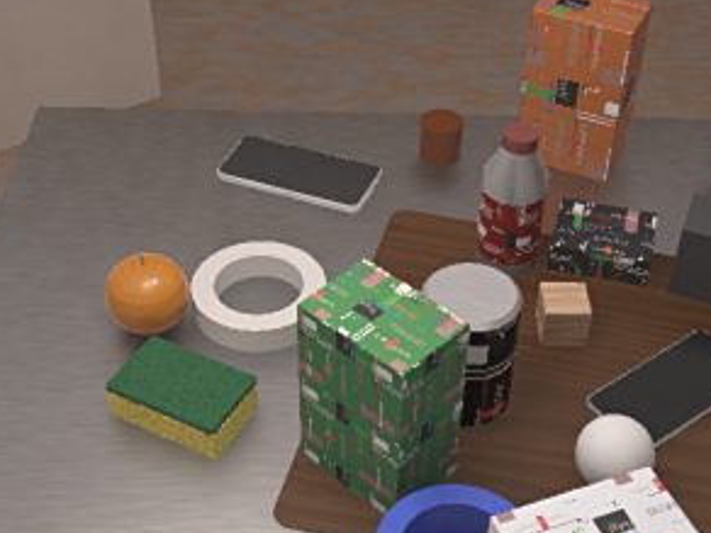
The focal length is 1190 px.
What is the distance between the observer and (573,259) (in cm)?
104.5

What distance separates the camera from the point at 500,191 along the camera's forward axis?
3.262 feet

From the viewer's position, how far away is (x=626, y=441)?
32.91 inches

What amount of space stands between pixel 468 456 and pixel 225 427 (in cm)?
18.4

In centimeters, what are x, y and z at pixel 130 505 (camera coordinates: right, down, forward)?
(-16.2, 17.2, 85.9)

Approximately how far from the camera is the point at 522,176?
0.987 meters

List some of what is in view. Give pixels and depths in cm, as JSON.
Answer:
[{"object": "box", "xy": [602, 242], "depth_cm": 104.5}, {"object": "phone", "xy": [300, 174], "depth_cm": 115.3}, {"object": "sponge", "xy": [183, 395], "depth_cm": 89.6}, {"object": "cylinder", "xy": [439, 137], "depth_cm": 115.8}]

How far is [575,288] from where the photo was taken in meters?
0.985

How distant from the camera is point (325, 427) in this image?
0.851 meters

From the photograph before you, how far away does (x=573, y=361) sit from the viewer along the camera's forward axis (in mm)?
973

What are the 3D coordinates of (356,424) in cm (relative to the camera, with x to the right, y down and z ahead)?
(0.1, 10.9, 81.7)

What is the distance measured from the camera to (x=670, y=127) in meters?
1.236
